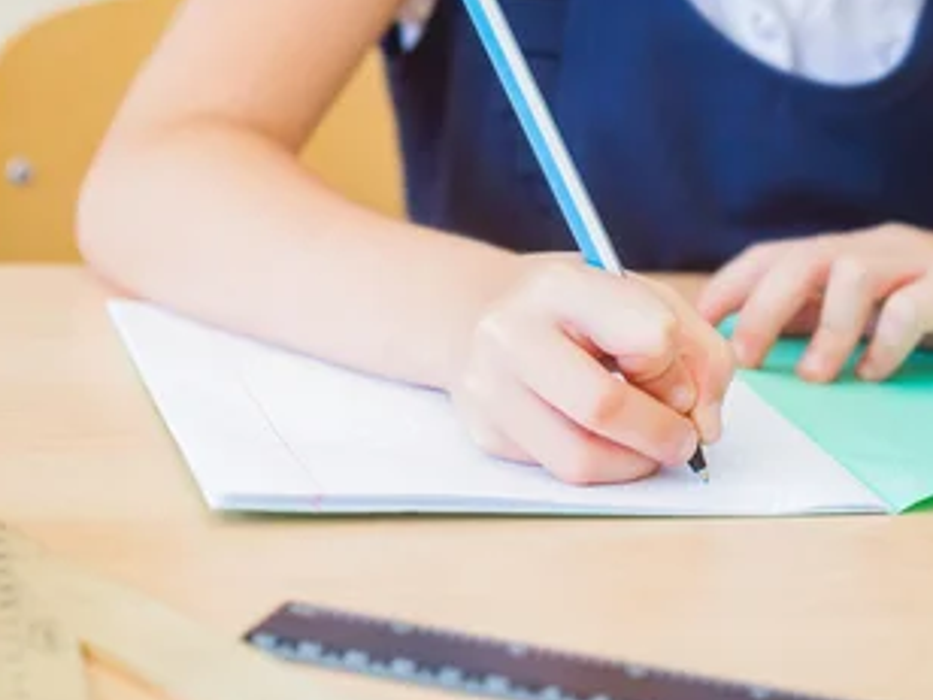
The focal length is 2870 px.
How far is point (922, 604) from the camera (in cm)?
61.4
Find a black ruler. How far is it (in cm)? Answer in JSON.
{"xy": [646, 695], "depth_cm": 56.1}
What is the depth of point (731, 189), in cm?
99.1
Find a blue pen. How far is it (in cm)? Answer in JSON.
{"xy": [537, 122], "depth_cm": 70.5}
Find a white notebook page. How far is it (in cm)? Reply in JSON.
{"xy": [422, 440], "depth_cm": 69.0}
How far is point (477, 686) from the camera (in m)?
0.559
